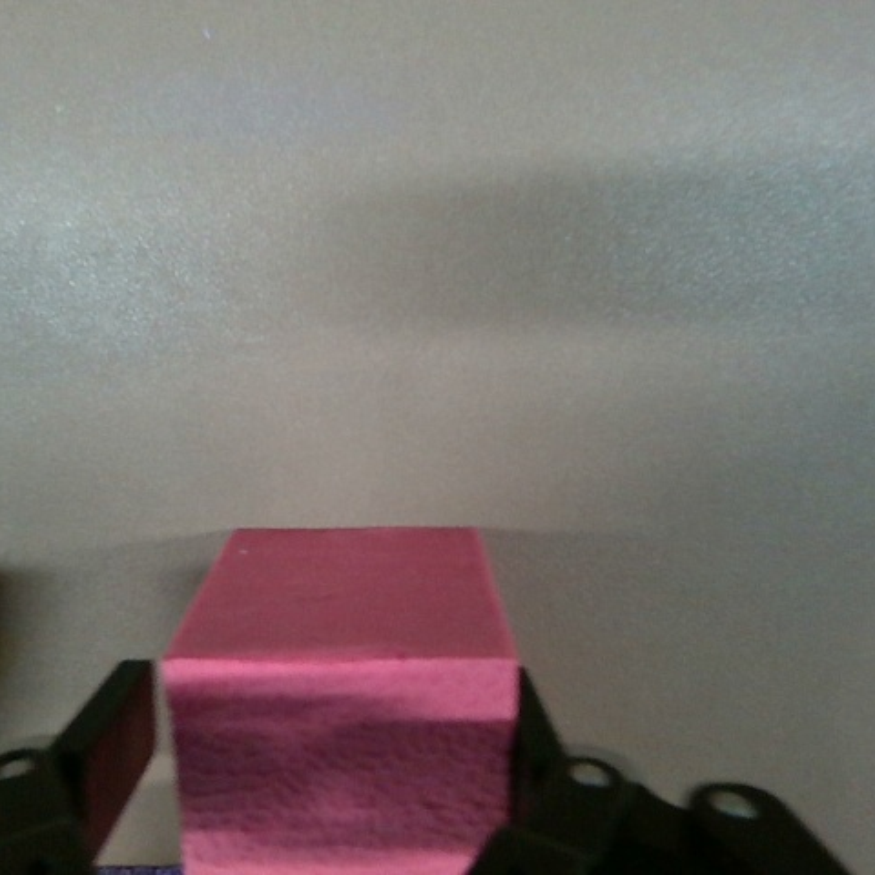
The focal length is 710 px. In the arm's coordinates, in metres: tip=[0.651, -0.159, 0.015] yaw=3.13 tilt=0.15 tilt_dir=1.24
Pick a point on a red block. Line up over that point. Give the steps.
Red block: pixel (345, 731)
Where the gripper would land: (322, 712)
Gap right in the image ≈ 0.009 m
Gap up in the image ≈ 0.021 m (as if seen from straight overhead; perspective puts the point's pixel below the landing spot)
Image right, in the arm's axes = (cos(yaw), sin(yaw)) = (cos(3.13), sin(3.13)) = (-1.000, 0.012)
Image up, in the arm's axes = (-sin(yaw), cos(yaw)) = (-0.012, -1.000)
Move = gap right × image right + gap up × image up = 0.009 × (-1.000, 0.012) + 0.021 × (-0.012, -1.000) = (-0.009, -0.021) m
New position = tip + move = (0.651, -0.159) + (-0.009, -0.021) = (0.642, -0.180) m
Distance to move = √((-0.009)² + (-0.021)²) = 0.023 m
Lined up before the move (within 0.02 m)? 0.023 ≥ 0.02, so no
